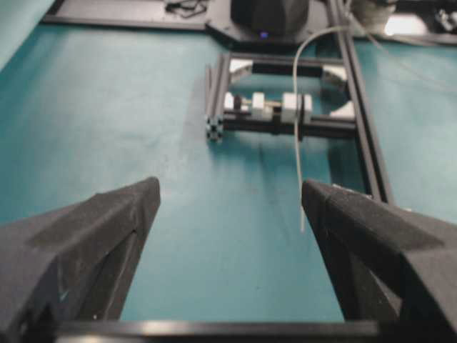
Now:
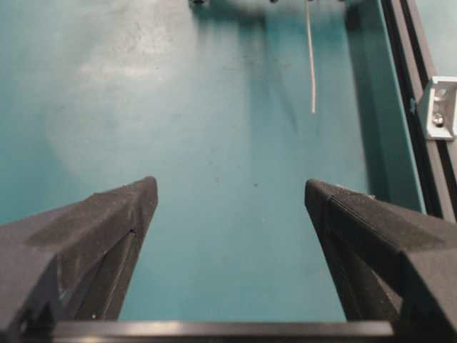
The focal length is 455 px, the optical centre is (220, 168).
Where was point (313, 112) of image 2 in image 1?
[302, 231]
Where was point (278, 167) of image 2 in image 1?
[273, 274]
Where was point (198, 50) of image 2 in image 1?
[212, 178]
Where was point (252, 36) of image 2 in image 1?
[254, 169]
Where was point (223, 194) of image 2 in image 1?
[229, 294]
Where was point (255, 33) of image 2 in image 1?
[257, 167]
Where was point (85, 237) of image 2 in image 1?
on the gripper
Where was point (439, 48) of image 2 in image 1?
[402, 182]
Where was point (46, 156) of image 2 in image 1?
hidden
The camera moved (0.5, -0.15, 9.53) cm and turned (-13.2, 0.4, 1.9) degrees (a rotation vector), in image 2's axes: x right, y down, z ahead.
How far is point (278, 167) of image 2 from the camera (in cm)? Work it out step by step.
Same point in image 1: (273, 274)
Lens distortion: small
Without the rotation = (273, 274) rotated by (13.2, -0.4, -1.9) degrees = (270, 166)
Shift in x = 270 - 278 = -8 px, too small to triangulate
Estimated depth: about 31.1 cm
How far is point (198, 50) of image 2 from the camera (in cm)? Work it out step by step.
Same point in image 1: (212, 178)
Lens distortion: small
Without the rotation = (212, 178) rotated by (13.2, -0.4, -1.9) degrees = (207, 72)
Shift in y = 72 - 50 = 22 px
Pixels from centre = 72 - 168 = -96 px
Depth = (focal length * move down - pixels from centre * move ahead) / shift = (455 * (-0.15) - (-96) * 9.53) / 22 = (-68.25 - (-914.88)) / 22 = 846.63 / 22 = 38.5 cm
